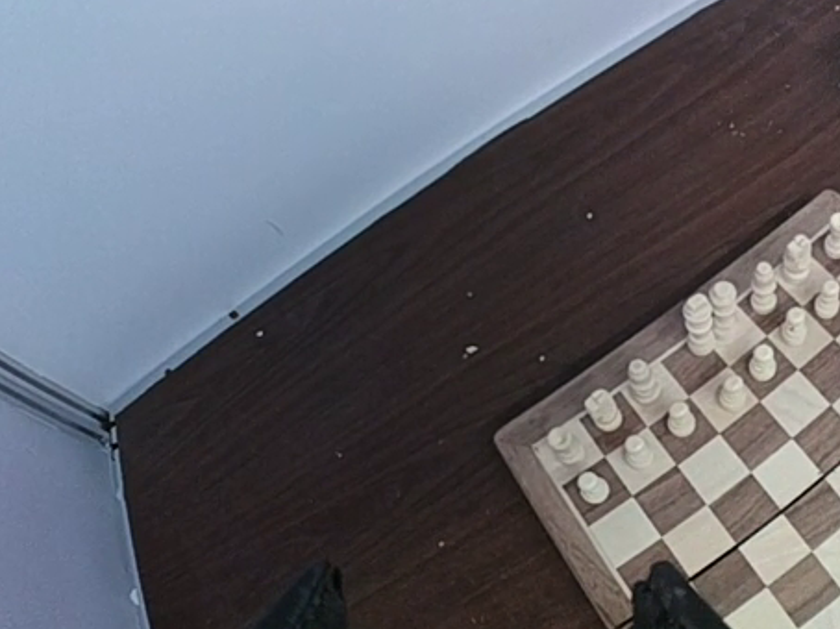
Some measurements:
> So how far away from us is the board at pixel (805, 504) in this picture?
29.1 cm.
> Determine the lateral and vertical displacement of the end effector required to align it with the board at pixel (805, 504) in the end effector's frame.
17.2 cm right; 14.8 cm down.
